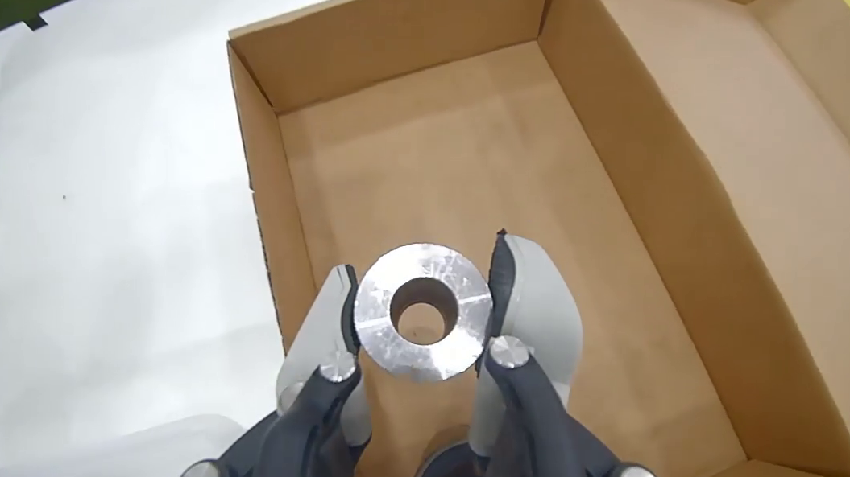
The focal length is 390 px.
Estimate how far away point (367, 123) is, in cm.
26.6
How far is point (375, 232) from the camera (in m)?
0.243
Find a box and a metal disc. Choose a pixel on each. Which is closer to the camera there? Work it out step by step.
Box: at (665, 104), depth: about 18.7 cm
Metal disc: at (422, 273), depth: about 11.2 cm
Depths: 11.2 < 18.7
Answer: metal disc
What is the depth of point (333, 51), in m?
0.242
